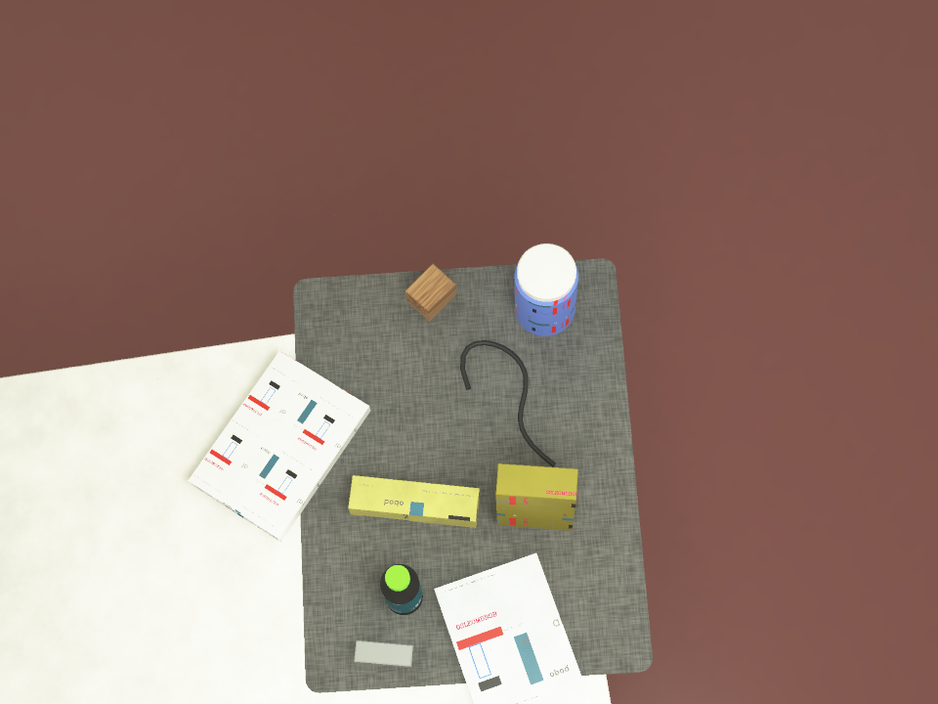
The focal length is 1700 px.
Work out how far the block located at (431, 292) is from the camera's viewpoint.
around 2.29 metres
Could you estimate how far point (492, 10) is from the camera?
around 3.46 metres
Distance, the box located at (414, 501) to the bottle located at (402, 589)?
around 0.16 metres
